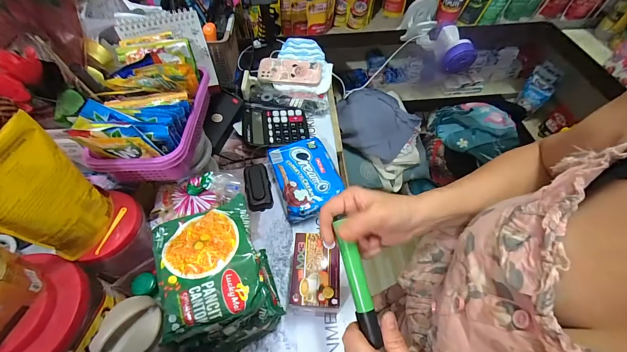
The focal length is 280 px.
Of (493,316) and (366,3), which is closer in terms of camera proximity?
(493,316)

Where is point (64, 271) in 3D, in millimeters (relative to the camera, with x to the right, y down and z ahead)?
(-303, 116, 343)

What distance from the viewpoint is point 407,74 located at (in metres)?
1.20

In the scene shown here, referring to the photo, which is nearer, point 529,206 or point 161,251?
point 529,206

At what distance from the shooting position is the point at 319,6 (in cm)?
83.7

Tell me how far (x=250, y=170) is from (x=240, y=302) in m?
0.34

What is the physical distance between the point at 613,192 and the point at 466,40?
61.5 centimetres

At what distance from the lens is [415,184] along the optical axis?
1152mm

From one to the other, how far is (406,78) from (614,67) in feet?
2.05

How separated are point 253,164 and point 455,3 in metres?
0.79

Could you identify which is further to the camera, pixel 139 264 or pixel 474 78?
pixel 474 78

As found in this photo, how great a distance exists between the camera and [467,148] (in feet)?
2.96

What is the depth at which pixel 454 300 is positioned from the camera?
0.26m

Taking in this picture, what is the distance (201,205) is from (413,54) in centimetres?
108.8

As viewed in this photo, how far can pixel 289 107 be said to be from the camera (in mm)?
715

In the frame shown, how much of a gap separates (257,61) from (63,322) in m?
0.73

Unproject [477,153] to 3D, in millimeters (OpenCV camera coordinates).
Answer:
(514, -70, 883)

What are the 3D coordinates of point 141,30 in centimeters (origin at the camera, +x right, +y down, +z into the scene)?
(-27.9, -23.6, 45.8)

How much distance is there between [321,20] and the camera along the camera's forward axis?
875 millimetres

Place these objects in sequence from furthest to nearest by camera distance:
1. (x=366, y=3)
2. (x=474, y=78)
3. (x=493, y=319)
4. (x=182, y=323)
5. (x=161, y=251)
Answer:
(x=474, y=78) > (x=366, y=3) > (x=161, y=251) > (x=182, y=323) > (x=493, y=319)

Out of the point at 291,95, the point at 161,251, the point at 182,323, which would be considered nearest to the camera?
the point at 182,323

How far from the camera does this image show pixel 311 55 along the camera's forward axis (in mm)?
804

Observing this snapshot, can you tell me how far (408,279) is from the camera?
0.37 metres
